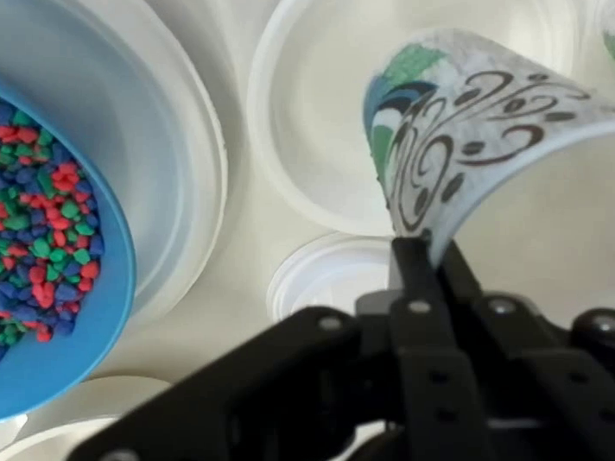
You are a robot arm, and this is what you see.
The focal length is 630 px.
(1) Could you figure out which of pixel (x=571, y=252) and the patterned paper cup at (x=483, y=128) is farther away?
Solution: Pixel (x=571, y=252)
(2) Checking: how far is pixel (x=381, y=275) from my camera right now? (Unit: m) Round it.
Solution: 0.35 meters
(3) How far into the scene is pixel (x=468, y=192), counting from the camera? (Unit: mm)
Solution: 150 millimeters
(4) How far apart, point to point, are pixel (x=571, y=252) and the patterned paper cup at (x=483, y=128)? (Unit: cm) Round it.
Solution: 7 centimeters
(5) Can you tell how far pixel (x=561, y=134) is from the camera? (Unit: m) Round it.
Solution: 0.15 meters
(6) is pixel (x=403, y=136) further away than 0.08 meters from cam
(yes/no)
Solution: Yes
